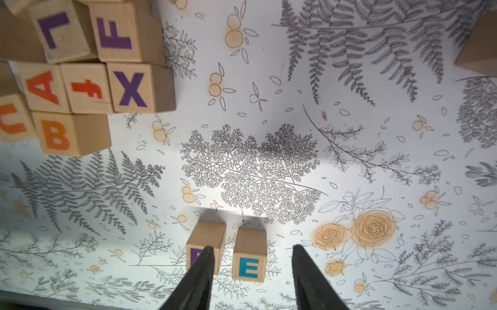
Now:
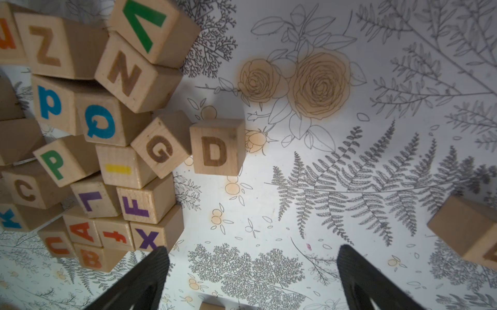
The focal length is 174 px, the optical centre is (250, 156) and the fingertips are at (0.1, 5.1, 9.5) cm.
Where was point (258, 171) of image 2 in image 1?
[264, 10]
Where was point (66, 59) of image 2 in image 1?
out of view
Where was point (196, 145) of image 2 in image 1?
out of view
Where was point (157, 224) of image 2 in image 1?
[143, 62]
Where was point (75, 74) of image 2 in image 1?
out of view
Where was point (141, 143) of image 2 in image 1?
out of view
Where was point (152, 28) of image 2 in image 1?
out of view
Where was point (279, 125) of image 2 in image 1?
out of view
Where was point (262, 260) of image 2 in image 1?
[269, 144]
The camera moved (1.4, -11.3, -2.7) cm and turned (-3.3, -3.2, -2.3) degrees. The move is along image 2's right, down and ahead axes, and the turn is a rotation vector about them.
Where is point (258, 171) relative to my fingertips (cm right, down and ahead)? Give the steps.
In image 1: (264, 10)
Lens distortion: small
Corrected for the turn = (264, 10) rotated by (3.3, 3.2, 2.3) degrees = (281, -8)
Parallax in y = -8 − 171 = -179 px
Pixels from centre = -8 − 156 = -164 px
Depth = (focal length × move down − pixels from centre × move ahead) / parallax = (174 × (-11.3) − (-164) × (-2.7)) / (-179) = (-1966.2 − 442.8) / (-179) = -2409 / (-179) = 13.5 cm
Right of the camera = (x − centre x) × depth / focal length = (258 − 250) × 13.5 / 174 = 0.6 cm
Down from the camera = (y − centre y) × depth / focal length = (171 − 156) × 13.5 / 174 = 1.2 cm
From the fingertips = (right, down, depth) − fingertips = (0.6, 1.2, 13.5) − (0.1, 5.1, 9.5) = (0.5, -3.9, 4.0) cm
Is that point where the fingertips would close? no
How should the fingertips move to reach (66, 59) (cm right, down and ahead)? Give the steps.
In image 1: out of view, so can't triangulate
Estimated depth ≈ 9.9 cm
Right of the camera ≈ -10.5 cm
Down from the camera ≈ -5.2 cm
From the fingertips = (right, down, depth) − fingertips = (-10.5, -5.2, 9.9) − (0.1, 5.1, 9.5) = (-10.6, -10.3, 0.4) cm
Is that point where the fingertips would close? no
